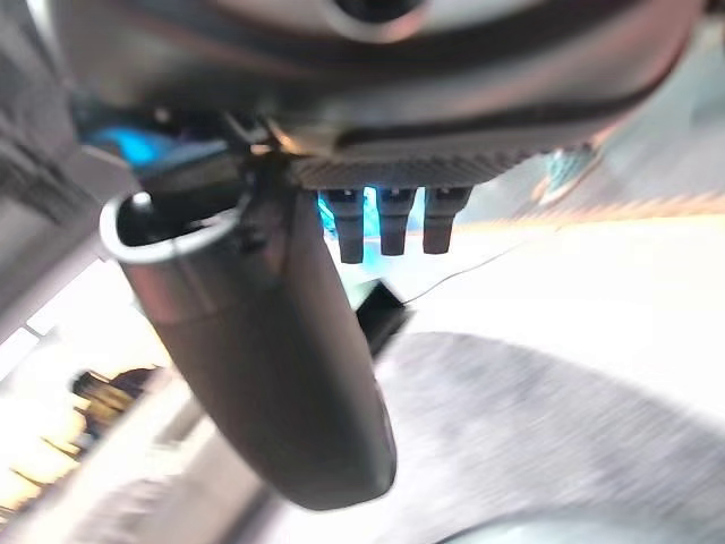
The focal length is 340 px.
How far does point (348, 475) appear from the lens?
0.085 metres

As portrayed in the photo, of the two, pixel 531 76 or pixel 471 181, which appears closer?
pixel 531 76

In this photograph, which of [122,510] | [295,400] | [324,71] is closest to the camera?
[324,71]

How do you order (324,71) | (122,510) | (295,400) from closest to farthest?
(324,71), (295,400), (122,510)

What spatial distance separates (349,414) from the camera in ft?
0.248

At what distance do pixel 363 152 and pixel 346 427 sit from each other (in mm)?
58

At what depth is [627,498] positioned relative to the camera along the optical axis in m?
0.394

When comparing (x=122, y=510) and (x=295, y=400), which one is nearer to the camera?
(x=295, y=400)

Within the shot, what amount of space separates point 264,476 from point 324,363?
37mm

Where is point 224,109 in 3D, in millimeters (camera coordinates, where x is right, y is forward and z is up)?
(-19, 47, 24)

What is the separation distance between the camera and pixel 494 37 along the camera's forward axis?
4.1 cm

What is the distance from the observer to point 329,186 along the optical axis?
0.066m

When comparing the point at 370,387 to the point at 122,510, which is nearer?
the point at 370,387

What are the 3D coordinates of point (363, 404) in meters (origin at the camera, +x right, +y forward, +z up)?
(0.000, 0.079, -0.028)

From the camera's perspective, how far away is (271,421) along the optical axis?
0.225ft

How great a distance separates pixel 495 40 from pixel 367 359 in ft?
0.212

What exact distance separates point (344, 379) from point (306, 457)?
0.022 metres

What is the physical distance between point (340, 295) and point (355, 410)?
0.089 feet

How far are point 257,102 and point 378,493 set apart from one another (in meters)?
0.099

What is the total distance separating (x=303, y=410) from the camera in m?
0.069

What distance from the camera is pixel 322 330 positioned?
64mm

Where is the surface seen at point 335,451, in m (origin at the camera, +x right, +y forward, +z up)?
(-0.006, 0.078, -0.038)

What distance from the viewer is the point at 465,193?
0.106 m
